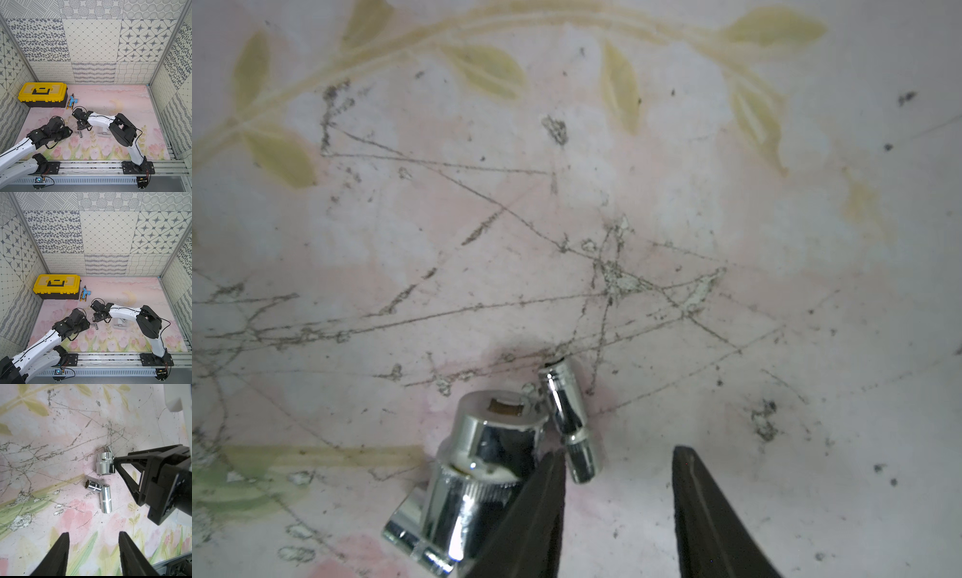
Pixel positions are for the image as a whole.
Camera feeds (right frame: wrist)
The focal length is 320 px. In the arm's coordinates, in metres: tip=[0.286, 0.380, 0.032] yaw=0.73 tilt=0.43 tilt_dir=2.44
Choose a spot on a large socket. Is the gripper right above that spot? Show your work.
Large socket: at (479, 465)
Going straight down, the gripper lands at: (621, 438)
Error right in the image ≈ -0.039 m
Error up in the image ≈ 0.001 m
Image right, in the arm's axes = (cos(yaw), sin(yaw)) = (cos(0.73), sin(0.73)) = (0.745, 0.667)
Image up, in the arm's axes = (-sin(yaw), cos(yaw)) = (-0.667, 0.745)
Move = error right × image right + error up × image up = -0.039 × (0.745, 0.667) + 0.001 × (-0.667, 0.745) = (-0.030, -0.025) m
New position = tip + move = (0.286, 0.380) + (-0.030, -0.025) = (0.256, 0.355) m
Length of the move = √((-0.030)² + (-0.025)²) = 0.039 m
Lined up (within 0.02 m)? 0.039 ≥ 0.02, so no
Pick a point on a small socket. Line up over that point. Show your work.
Small socket: at (570, 425)
Going straight down, the gripper lands at: (621, 438)
Error right in the image ≈ -0.015 m
Error up in the image ≈ 0.007 m
Image right, in the arm's axes = (cos(yaw), sin(yaw)) = (cos(0.73), sin(0.73)) = (0.745, 0.667)
Image up, in the arm's axes = (-sin(yaw), cos(yaw)) = (-0.667, 0.745)
Move = error right × image right + error up × image up = -0.015 × (0.745, 0.667) + 0.007 × (-0.667, 0.745) = (-0.016, -0.005) m
New position = tip + move = (0.286, 0.380) + (-0.016, -0.005) = (0.270, 0.375) m
Length of the move = √((-0.016)² + (-0.005)²) = 0.017 m
Lined up before moving (within 0.02 m)? 0.017 < 0.02, so yes
